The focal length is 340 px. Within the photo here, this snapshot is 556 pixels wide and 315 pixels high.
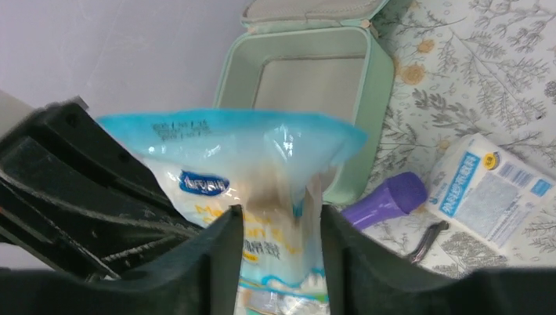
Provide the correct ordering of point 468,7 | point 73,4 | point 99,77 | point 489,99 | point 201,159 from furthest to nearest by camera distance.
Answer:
1. point 99,77
2. point 73,4
3. point 468,7
4. point 489,99
5. point 201,159

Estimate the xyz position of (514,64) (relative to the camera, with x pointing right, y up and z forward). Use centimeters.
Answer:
(26.4, 10.4, 37.5)

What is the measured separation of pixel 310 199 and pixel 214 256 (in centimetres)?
6.5

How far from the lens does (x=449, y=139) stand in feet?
1.31

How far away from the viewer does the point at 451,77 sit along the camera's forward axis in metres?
0.41

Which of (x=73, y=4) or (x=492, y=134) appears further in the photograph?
(x=73, y=4)

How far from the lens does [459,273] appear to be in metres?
0.36

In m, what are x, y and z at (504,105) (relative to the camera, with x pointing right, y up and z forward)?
(0.252, 0.058, 0.372)

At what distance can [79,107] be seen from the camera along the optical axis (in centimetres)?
18.9

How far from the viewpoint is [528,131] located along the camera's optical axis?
0.35 m

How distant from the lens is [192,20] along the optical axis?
61.3cm

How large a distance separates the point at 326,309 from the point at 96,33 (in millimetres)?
533

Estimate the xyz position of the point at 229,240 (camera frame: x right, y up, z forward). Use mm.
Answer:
(-15, -27, 108)

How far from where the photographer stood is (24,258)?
638mm

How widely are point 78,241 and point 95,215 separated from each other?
0.03 metres

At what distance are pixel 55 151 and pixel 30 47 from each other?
0.42 m

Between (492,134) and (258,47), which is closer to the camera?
(492,134)

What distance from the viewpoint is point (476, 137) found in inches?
14.37

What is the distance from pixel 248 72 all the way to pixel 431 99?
0.30 metres

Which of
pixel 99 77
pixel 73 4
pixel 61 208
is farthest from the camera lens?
pixel 99 77

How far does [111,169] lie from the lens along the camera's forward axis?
185 mm

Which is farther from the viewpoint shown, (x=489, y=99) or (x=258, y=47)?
(x=258, y=47)

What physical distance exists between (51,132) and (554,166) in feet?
1.40
